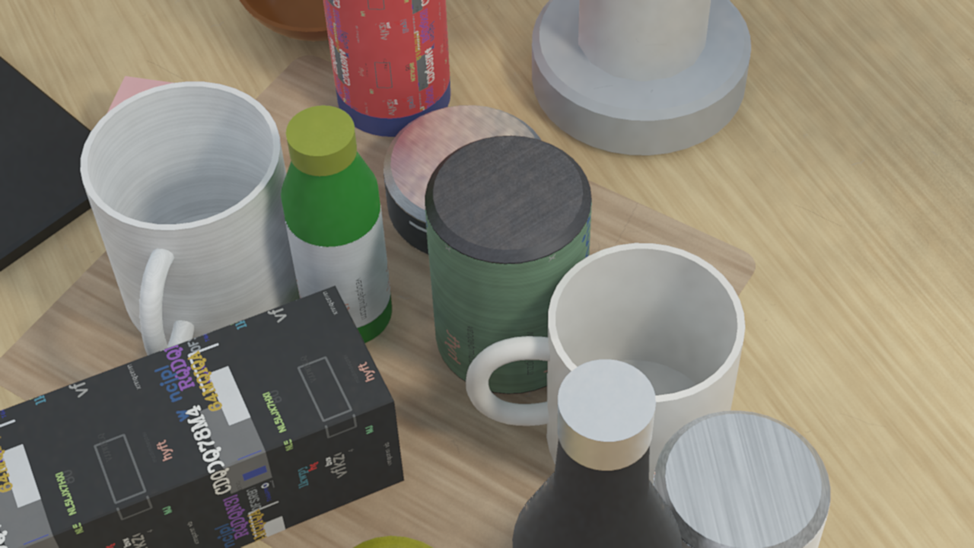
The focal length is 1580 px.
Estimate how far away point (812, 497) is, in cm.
58.7
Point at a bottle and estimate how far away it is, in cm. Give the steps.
Pixel: (335, 218)
Edges: (287, 231), (381, 219)
Size in the image = √((381 − 287)² + (231 − 219)²) = 95 px
Physical size ≈ 4.3 cm
Depth = focal length × physical size ÷ size in the image = 1580 × 4.3 ÷ 95 = 71.5 cm
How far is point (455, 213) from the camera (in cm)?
69.0
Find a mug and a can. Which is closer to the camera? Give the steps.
Mug: at (189, 180), depth ≈ 80.9 cm
Can: at (502, 248), depth ≈ 67.7 cm
Comparison: 67.7 < 80.9
Closer: can
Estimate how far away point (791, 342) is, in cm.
77.9
